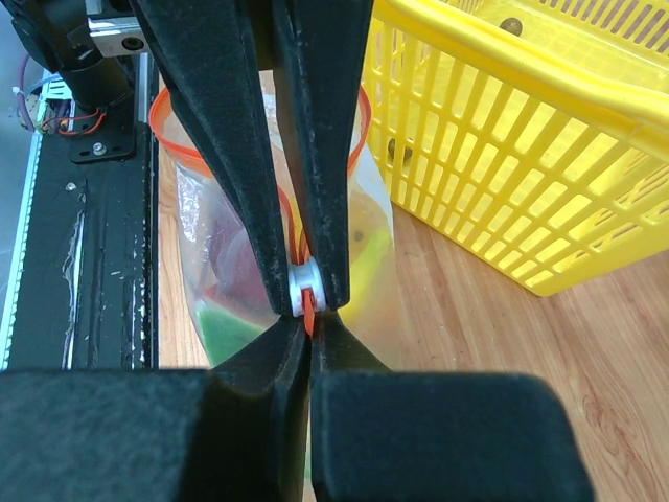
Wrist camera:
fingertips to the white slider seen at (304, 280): 43 millimetres.
